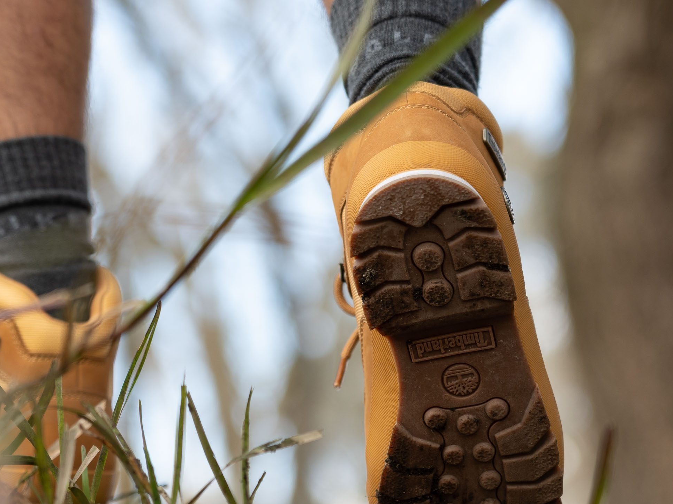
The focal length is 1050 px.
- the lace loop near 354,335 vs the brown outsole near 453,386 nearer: the brown outsole
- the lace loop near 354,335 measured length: 9.0 centimeters
